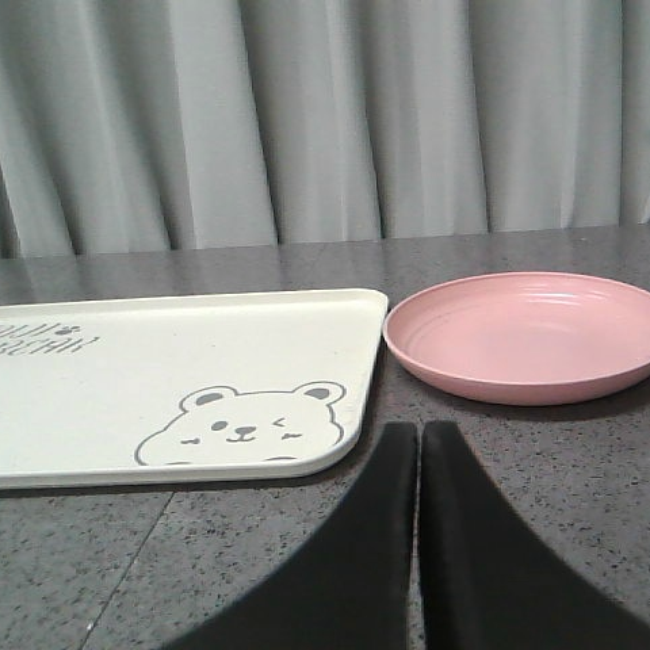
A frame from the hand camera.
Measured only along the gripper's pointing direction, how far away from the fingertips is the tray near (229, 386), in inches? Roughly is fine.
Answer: 12 inches
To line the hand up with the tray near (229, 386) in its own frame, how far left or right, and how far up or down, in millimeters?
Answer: Left: 123 millimeters / down: 140 millimeters
